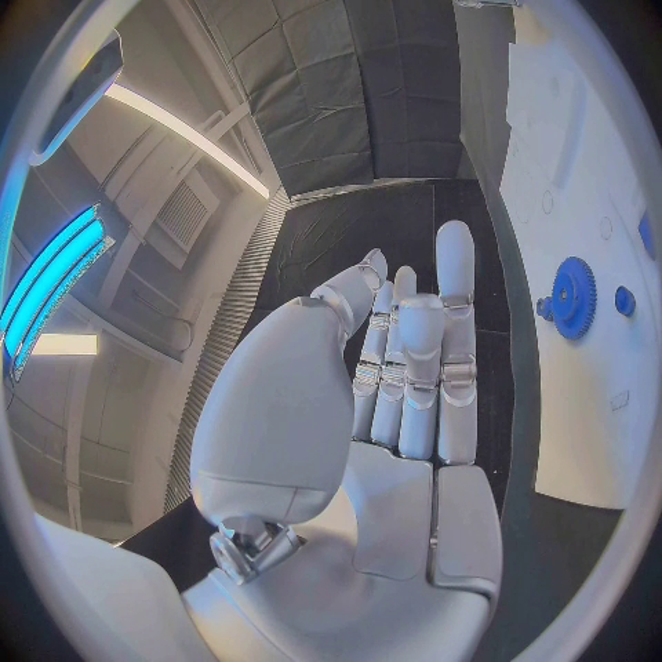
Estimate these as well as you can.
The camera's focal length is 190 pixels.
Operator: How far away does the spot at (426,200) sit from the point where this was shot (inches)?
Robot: 36.7 inches
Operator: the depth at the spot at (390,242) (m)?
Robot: 0.945 meters
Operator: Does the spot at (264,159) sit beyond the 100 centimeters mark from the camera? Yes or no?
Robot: yes
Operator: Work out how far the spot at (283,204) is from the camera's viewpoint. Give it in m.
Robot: 1.620 meters
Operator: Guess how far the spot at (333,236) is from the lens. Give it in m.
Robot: 1.151 meters
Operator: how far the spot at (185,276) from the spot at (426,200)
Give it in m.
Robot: 2.199 meters
